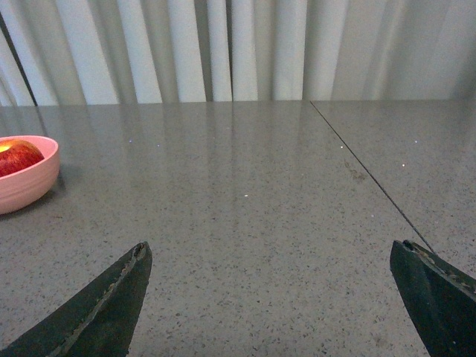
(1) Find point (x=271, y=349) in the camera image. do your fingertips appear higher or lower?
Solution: Higher
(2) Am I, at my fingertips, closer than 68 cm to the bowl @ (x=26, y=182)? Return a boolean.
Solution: True
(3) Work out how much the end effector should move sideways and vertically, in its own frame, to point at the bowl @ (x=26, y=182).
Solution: Left by 22.3 cm / down by 7.9 cm
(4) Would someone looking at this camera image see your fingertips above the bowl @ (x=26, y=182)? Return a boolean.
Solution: False
